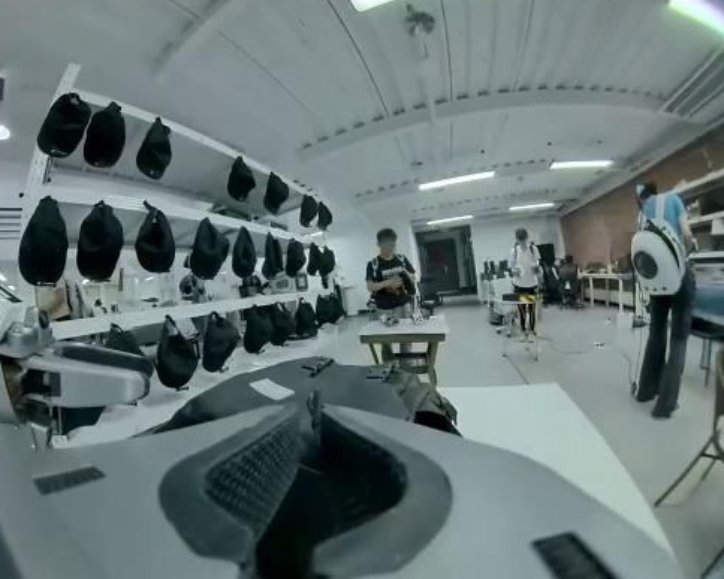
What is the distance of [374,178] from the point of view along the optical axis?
389.4 cm

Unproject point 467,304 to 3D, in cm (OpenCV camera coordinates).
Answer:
(278.3, 37.9, 586.0)

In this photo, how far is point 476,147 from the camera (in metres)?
3.080

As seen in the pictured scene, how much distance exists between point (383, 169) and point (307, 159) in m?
1.451

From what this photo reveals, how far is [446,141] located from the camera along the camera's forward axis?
2904 millimetres

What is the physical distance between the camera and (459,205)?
5.261 m

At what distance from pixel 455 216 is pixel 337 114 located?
406.1 cm

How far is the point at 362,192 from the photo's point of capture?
439.5cm

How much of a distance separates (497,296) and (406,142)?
276.4 centimetres

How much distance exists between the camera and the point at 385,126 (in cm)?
231.4

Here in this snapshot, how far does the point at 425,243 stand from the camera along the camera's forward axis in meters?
5.760

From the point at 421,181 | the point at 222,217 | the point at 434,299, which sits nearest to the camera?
the point at 222,217

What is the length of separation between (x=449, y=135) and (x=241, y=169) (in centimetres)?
295.5

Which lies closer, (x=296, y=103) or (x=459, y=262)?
(x=296, y=103)

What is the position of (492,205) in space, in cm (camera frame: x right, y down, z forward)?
(320.1, -198.8, 510.5)

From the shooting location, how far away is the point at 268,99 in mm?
1669

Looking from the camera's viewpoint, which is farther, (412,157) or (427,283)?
(427,283)

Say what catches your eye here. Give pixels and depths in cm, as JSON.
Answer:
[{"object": "small table", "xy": [407, 337], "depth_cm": 161.7}]
